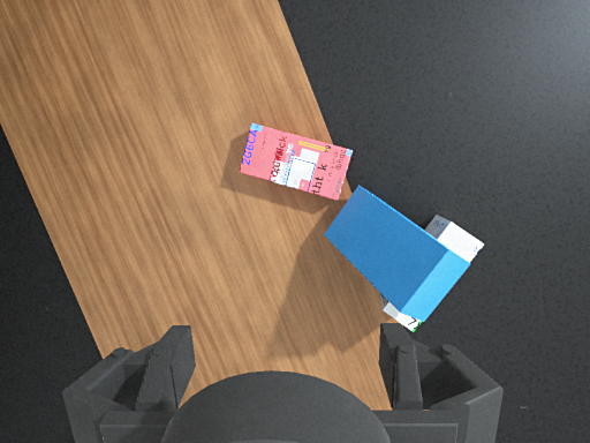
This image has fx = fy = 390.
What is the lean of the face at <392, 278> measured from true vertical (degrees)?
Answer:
about 42°
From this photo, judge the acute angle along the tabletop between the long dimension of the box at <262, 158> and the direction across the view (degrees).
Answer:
about 16°
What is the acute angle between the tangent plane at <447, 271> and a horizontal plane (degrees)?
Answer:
about 42°
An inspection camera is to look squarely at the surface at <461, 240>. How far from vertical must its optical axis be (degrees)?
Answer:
about 0°
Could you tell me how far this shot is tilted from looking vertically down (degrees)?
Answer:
about 11°
